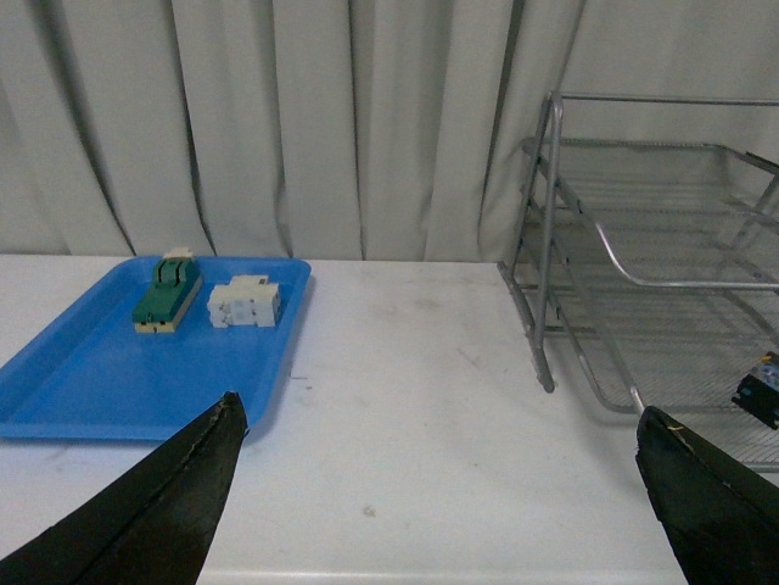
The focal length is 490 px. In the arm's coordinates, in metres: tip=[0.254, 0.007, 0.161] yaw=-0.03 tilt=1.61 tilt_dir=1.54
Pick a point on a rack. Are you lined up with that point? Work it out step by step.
Rack: at (542, 244)
Going straight down, the gripper lands: below the image
Error right in the image: about 0.156 m
Error up in the image: about 0.397 m
Image right, in the arm's axes = (cos(yaw), sin(yaw)) = (cos(-0.03), sin(-0.03)) = (1.000, -0.030)
Image up, in the arm's axes = (-sin(yaw), cos(yaw)) = (0.030, 1.000)
Move = error right * image right + error up * image up = 0.156 * (1.000, -0.030) + 0.397 * (0.030, 1.000) = (0.168, 0.392) m
New position = tip + move = (0.254, 0.007) + (0.168, 0.392) = (0.422, 0.399) m
Length of the move = sqrt(0.168^2 + 0.392^2) = 0.426 m
Lined up (within 0.02 m)? 0.426 >= 0.02, so no
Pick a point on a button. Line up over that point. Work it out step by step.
Button: at (762, 390)
Going straight down, the gripper lands: below the image
Error right in the image: about 0.266 m
Error up in the image: about 0.197 m
Image right, in the arm's axes = (cos(yaw), sin(yaw)) = (cos(-0.03), sin(-0.03)) = (1.000, -0.030)
Image up, in the arm's axes = (-sin(yaw), cos(yaw)) = (0.030, 1.000)
Move = error right * image right + error up * image up = 0.266 * (1.000, -0.030) + 0.197 * (0.030, 1.000) = (0.272, 0.189) m
New position = tip + move = (0.254, 0.007) + (0.272, 0.189) = (0.526, 0.196) m
Length of the move = sqrt(0.272^2 + 0.189^2) = 0.331 m
Lined up before the move (within 0.02 m)? 0.331 >= 0.02, so no
